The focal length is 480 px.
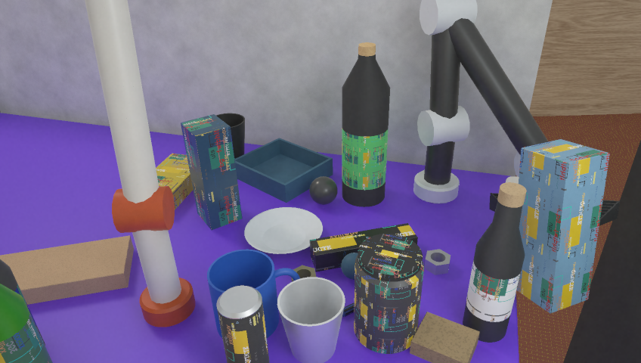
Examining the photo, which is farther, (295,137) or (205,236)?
(295,137)

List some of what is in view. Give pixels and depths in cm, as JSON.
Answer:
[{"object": "bottle", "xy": [365, 130], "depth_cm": 87.8}, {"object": "box", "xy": [560, 221], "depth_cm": 59.5}, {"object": "tray", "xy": [283, 169], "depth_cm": 110.0}, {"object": "nut", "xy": [437, 262], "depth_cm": 78.4}]

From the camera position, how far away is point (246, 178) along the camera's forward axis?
1.046 m

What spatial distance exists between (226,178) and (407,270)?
1.374 feet

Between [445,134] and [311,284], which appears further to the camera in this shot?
[445,134]

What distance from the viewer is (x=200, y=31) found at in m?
1.126

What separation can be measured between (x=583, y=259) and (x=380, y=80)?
428 millimetres

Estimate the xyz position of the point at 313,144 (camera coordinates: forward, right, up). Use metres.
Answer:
(1.185, -0.018, 0.092)

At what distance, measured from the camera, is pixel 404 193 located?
39.43 inches

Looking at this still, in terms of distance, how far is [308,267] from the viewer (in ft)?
2.561

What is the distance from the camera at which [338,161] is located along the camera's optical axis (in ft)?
3.710

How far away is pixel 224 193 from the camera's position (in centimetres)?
88.9

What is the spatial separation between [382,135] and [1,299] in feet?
2.062

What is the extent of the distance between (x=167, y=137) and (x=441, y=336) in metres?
0.902

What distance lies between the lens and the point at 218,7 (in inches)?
42.65

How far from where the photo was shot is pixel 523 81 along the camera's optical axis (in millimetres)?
963

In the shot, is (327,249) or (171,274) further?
(327,249)

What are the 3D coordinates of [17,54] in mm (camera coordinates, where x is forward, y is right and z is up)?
(1334, -839, 350)
